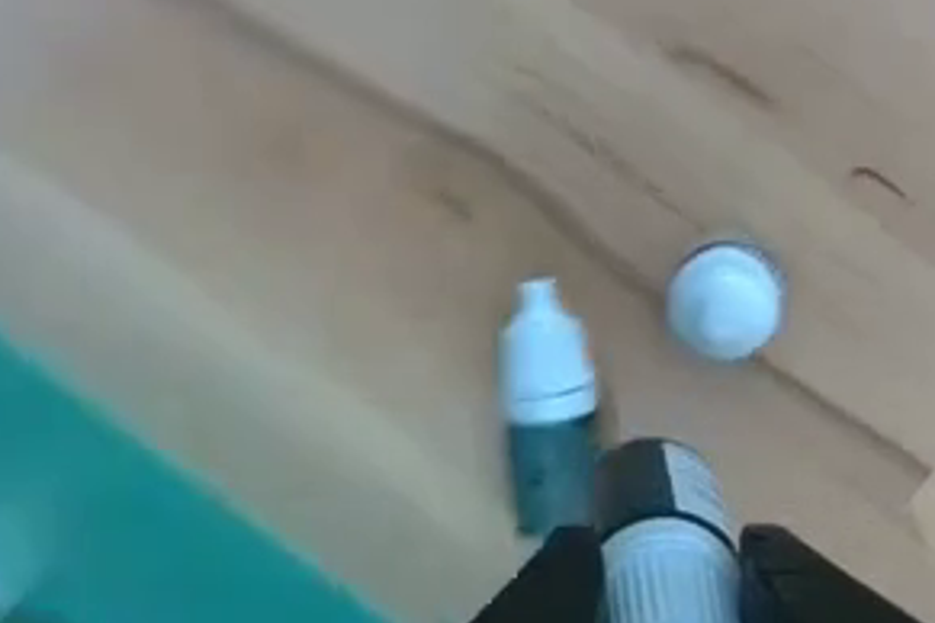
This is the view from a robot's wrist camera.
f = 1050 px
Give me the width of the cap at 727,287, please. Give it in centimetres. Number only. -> 1.7
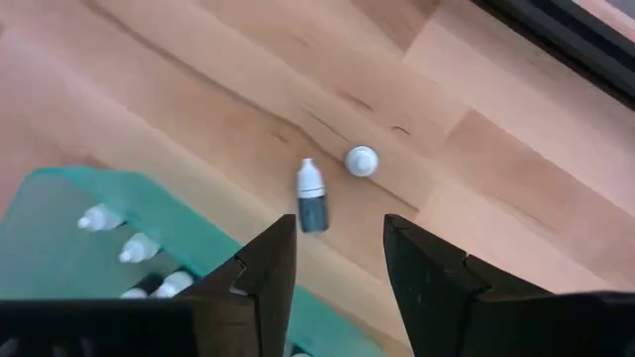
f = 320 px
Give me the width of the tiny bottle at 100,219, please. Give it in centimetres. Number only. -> 1.4
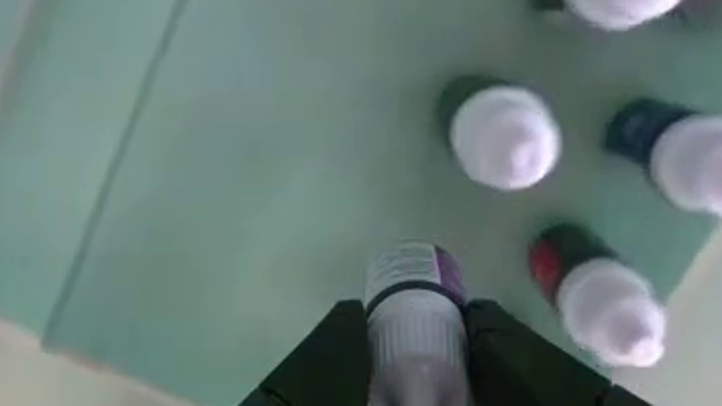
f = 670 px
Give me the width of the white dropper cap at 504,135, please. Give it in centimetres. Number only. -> 1.8
